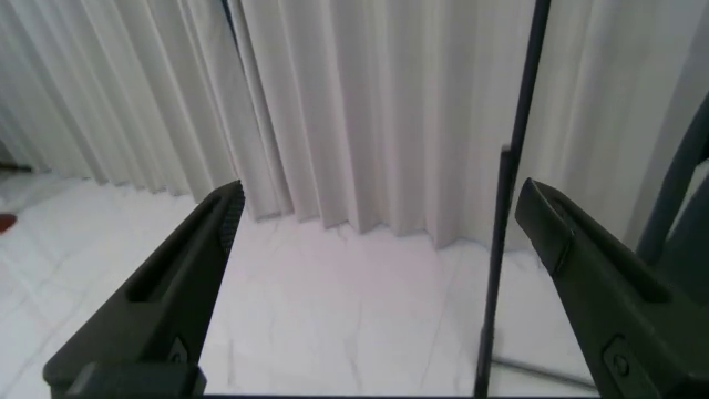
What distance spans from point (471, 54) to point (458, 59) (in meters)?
0.045

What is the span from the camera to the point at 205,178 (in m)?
2.011

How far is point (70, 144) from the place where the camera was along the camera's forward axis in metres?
2.366

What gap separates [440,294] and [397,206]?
422 mm

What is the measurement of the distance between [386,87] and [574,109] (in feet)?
2.035

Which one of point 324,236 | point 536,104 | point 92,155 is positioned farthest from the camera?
point 92,155

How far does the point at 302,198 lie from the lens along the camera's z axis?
177.8cm

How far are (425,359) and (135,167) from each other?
79.99 inches

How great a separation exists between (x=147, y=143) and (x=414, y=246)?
61.46 inches

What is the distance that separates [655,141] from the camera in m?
1.085

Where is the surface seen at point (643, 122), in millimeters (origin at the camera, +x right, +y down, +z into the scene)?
(883, -241, 1084)

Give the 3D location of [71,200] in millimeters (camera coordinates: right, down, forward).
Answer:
(-1840, -10, 2325)

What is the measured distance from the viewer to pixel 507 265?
55.70 inches

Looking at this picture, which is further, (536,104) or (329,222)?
(329,222)

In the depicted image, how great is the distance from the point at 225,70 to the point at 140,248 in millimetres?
983

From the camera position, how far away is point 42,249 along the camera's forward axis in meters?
1.902

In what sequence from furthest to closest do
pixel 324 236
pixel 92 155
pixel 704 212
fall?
pixel 92 155, pixel 324 236, pixel 704 212

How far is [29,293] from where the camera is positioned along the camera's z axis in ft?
5.351

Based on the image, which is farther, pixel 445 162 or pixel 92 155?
pixel 92 155

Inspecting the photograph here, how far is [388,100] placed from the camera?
134.5cm

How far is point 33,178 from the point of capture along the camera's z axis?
2.667 meters

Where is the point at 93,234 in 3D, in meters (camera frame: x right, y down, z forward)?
(-1.429, 0.181, 1.963)
